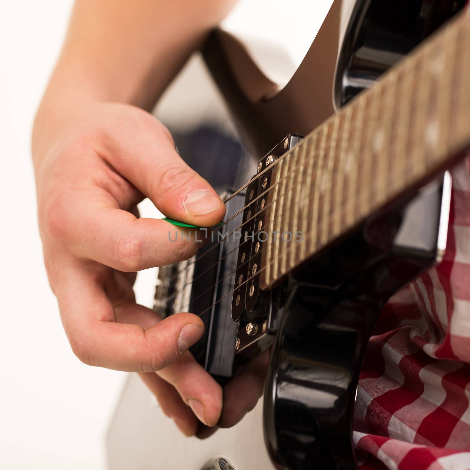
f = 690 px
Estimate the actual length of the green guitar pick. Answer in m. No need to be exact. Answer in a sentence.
It's 0.03m long.
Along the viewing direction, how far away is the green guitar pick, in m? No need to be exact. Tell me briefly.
Around 0.33m.
